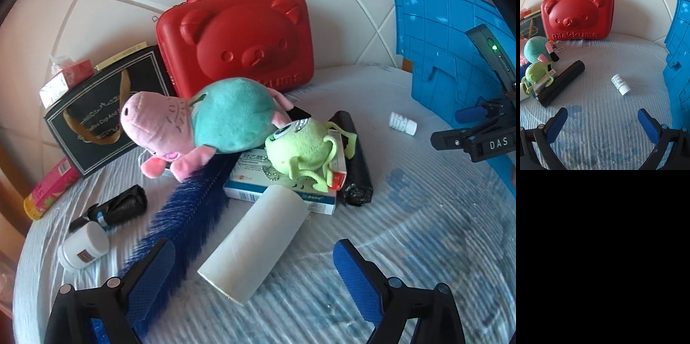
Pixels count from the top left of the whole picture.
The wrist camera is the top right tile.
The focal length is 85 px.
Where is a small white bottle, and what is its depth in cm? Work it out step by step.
Pixel: (620, 84)
Edge pixels: (614, 75), (627, 93)
Size in the image = sqrt((627 - 614)^2 + (93 - 75)^2) = 22 px
True size ≈ 5.3 cm
Distance from the camera = focal length * true size / size in the image = 85 * 5.3 / 22 = 20.5 cm
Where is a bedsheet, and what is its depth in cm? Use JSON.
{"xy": [602, 142], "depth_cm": 14.5}
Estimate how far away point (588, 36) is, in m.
0.30
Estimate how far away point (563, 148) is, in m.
0.13
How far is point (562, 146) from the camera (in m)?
0.13
